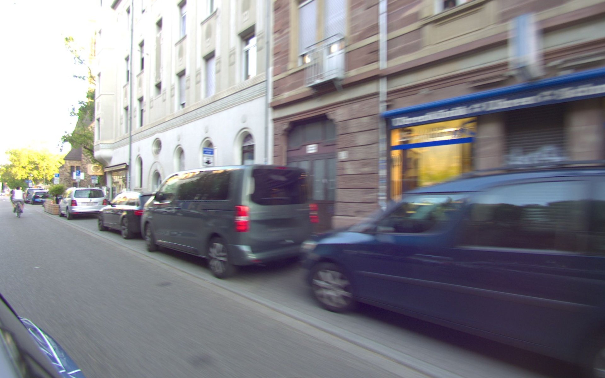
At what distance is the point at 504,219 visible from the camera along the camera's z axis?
267 centimetres

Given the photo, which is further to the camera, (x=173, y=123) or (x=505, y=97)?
(x=173, y=123)

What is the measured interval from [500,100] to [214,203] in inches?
214

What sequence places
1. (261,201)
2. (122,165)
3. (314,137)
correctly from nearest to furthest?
1. (261,201)
2. (314,137)
3. (122,165)

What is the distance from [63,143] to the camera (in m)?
37.2

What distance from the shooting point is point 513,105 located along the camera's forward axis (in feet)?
18.2

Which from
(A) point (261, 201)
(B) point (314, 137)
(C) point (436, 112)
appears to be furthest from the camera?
(B) point (314, 137)

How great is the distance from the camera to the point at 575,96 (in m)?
4.97

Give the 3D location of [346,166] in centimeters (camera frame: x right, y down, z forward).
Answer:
(125, -55, 816)

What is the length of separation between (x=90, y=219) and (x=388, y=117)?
16.2 meters

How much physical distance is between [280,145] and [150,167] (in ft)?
39.6

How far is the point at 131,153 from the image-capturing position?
2163 centimetres

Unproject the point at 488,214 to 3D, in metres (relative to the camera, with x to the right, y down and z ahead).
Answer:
(1.65, 0.22, 2.72)

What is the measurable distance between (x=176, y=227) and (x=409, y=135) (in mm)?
5739

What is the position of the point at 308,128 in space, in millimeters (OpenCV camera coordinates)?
(378, -1973, 10668)

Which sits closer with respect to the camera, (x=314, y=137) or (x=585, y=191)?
(x=585, y=191)

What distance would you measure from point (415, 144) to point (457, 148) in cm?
93

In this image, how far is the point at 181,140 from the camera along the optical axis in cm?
1577

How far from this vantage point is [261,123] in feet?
36.4

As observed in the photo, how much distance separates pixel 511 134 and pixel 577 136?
97 centimetres

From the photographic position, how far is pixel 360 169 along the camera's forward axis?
25.8ft

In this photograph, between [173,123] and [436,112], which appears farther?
[173,123]

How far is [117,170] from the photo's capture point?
24209 millimetres
